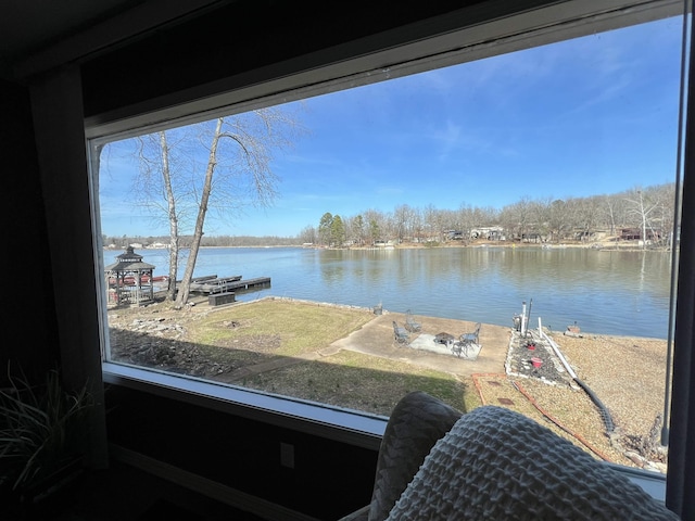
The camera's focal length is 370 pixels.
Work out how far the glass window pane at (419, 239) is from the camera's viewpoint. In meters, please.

Close to 1.480 meters.

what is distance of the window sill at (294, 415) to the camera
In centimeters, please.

149.6 centimeters.

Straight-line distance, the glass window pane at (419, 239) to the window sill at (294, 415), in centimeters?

Roughly 86.2 centimeters.

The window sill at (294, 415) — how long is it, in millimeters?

Somewhere around 2394 millimeters.

